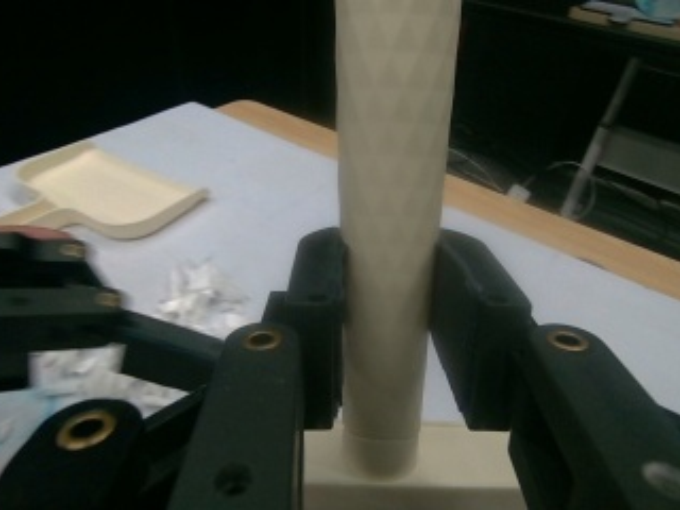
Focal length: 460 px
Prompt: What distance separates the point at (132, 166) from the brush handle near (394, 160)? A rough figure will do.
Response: About 47 centimeters.

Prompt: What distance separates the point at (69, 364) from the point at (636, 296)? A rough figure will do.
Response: About 44 centimeters.

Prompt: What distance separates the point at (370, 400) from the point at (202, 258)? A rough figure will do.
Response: About 31 centimeters.

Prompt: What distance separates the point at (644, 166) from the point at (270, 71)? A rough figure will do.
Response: About 125 centimeters.

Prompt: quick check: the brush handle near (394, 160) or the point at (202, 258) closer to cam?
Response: I'd say the brush handle near (394, 160).

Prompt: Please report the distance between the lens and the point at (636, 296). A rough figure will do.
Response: About 39 centimeters.

